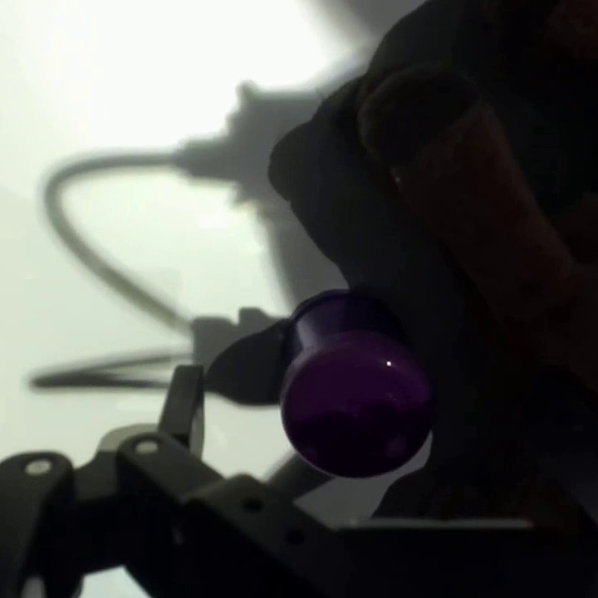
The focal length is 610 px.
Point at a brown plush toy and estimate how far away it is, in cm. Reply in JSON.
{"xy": [596, 276], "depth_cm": 17.0}
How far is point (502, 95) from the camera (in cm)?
20.3
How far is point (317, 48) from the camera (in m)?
0.202
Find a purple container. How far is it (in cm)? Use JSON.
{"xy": [356, 395], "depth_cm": 17.5}
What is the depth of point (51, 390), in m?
0.249
